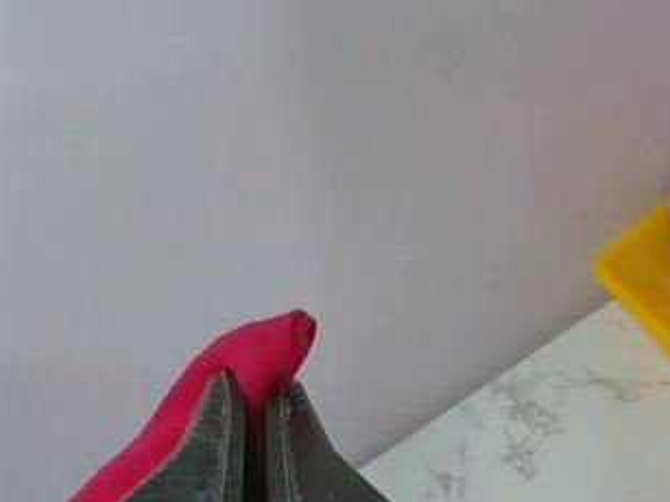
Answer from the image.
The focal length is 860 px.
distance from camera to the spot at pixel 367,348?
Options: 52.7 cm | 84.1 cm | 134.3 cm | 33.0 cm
84.1 cm
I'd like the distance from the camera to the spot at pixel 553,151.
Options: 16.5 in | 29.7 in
29.7 in
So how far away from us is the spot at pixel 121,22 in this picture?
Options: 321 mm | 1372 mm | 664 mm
664 mm
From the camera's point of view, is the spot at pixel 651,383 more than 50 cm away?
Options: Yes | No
Yes
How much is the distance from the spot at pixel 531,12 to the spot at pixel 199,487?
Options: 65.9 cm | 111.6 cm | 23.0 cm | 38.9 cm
65.9 cm
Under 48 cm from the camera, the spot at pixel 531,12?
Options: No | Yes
No
